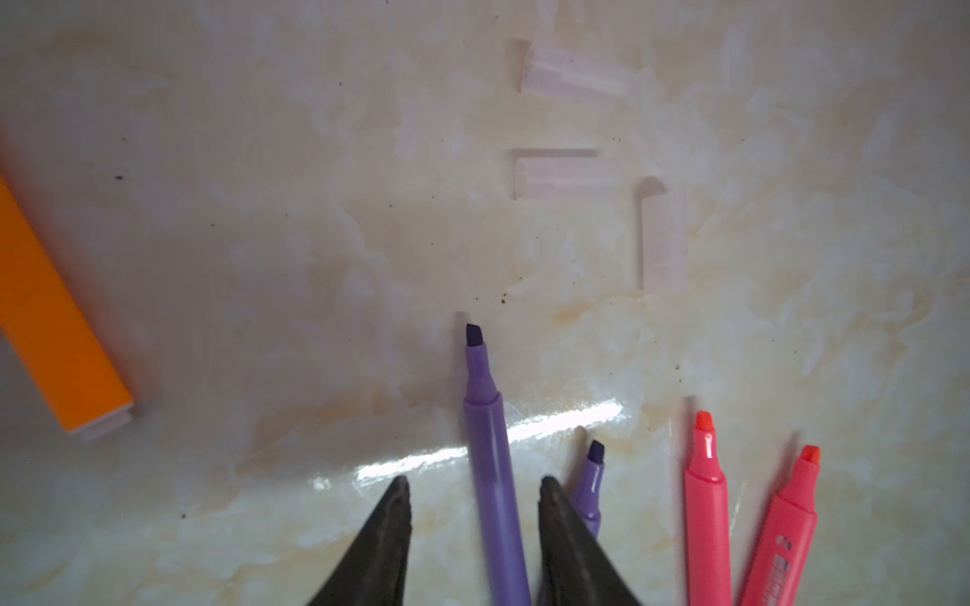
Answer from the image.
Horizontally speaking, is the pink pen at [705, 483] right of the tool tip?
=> Yes
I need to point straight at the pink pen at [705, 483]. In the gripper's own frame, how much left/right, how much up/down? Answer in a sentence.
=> The alignment correction needed for the pink pen at [705, 483] in gripper coordinates is 9.6 cm to the right and 3.9 cm down.
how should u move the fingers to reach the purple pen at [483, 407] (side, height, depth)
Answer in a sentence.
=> Move the gripper 0.3 cm to the right, 0.0 cm up and 3.2 cm forward.
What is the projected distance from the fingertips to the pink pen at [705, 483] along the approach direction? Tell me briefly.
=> Around 3.2 cm forward.
